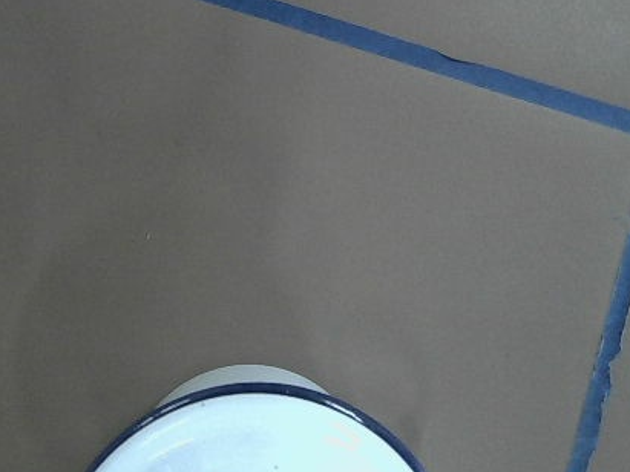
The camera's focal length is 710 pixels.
In camera coordinates, point (193,206) has a depth of 291 mm.
The distance between the camera and point (387,216) comes out to 300 mm.
The distance between the camera and point (587,339) comes out to 306 mm.
The distance between the camera and point (241,16) comes out to 299 mm.
The camera is separated from point (126,400) by 283 mm.
The scene depth at point (468,201) is 304 mm.
